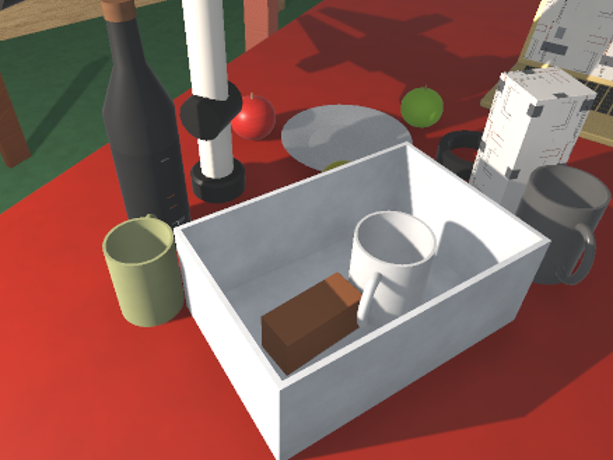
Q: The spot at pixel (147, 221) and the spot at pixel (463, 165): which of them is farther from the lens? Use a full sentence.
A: In terms of distance to the camera, between the spot at pixel (147, 221) and the spot at pixel (463, 165) the larger belongs to the spot at pixel (463, 165).
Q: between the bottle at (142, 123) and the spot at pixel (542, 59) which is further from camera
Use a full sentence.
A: Of the bottle at (142, 123) and the spot at pixel (542, 59), the one sitting further away is the spot at pixel (542, 59).
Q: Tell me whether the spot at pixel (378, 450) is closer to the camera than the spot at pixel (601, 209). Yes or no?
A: yes
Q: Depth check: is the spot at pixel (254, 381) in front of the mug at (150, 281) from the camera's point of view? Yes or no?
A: yes
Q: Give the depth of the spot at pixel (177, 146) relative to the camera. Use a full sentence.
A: The spot at pixel (177, 146) appears at a camera distance of 55.8 cm.
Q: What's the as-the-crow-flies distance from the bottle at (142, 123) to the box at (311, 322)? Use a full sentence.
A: The vector from the bottle at (142, 123) to the box at (311, 322) has a length of 26.0 cm.
